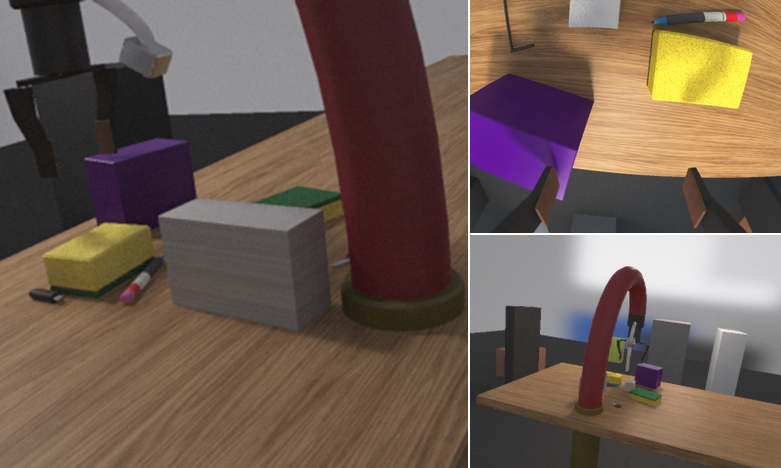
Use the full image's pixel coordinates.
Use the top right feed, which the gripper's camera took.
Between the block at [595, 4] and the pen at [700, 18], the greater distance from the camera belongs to the pen.
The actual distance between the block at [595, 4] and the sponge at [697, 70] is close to 0.094 m.
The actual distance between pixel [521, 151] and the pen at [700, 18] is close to 0.187 m.
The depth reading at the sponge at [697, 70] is 0.141 m.
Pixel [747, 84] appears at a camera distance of 0.184 m.
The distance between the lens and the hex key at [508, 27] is 0.149 m.
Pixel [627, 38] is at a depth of 0.165 m.
